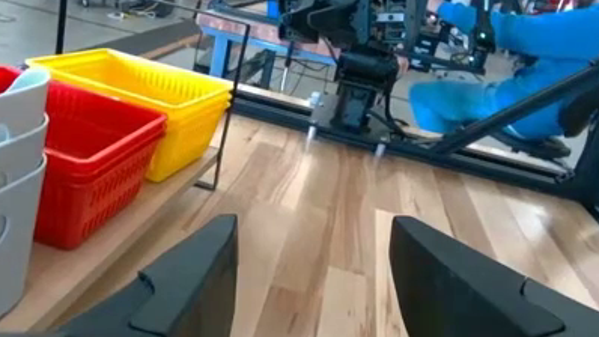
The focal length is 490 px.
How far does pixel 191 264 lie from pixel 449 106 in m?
0.721

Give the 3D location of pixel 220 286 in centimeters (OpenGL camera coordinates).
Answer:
(-1.4, -2.0, -8.5)

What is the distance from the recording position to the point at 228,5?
197.9cm

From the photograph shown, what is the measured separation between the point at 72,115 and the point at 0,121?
199 millimetres

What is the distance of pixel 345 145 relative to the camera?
2.424 ft

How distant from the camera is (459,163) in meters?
0.758

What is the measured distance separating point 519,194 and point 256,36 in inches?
49.03

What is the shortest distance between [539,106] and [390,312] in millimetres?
456

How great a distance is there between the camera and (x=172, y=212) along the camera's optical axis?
17.99 inches

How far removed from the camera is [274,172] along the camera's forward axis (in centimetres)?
59.6

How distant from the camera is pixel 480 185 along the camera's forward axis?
0.715m

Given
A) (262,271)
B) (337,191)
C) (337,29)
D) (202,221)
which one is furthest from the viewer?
(337,29)

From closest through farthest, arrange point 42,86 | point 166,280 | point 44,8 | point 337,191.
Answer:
point 166,280, point 42,86, point 337,191, point 44,8

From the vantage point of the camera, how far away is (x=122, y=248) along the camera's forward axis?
0.348m

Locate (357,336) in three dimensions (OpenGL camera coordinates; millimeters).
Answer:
(42, -123, -363)

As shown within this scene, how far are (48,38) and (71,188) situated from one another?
385.3 centimetres

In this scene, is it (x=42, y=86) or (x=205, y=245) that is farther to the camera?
(x=42, y=86)

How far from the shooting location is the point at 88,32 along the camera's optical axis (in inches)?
155.22

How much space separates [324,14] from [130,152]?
39.6 cm

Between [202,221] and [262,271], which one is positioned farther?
[202,221]

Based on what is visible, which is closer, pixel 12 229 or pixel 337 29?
pixel 12 229

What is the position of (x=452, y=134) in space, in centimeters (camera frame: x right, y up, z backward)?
(23.3, 5.2, -75.5)

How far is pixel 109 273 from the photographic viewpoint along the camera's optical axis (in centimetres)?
36.2
